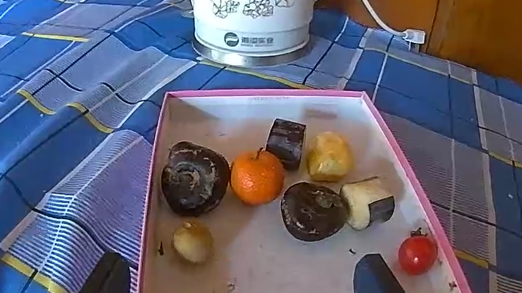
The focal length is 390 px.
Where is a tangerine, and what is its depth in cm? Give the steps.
Pixel: (257, 176)
Edges: (258, 149), (258, 205)
Size in pixels = 205 - 149 = 56 px
Actual size ≈ 3.8 cm
Depth = focal length × actual size / size in pixels = 390 × 3.8 / 56 = 26.5 cm
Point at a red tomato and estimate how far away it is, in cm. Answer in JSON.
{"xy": [418, 254], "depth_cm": 22.5}
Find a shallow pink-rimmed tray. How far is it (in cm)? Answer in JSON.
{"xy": [156, 170], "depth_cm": 27.5}
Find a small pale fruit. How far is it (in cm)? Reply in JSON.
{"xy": [192, 242], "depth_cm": 22.8}
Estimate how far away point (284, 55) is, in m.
0.458
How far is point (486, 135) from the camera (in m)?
0.375
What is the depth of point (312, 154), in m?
0.304
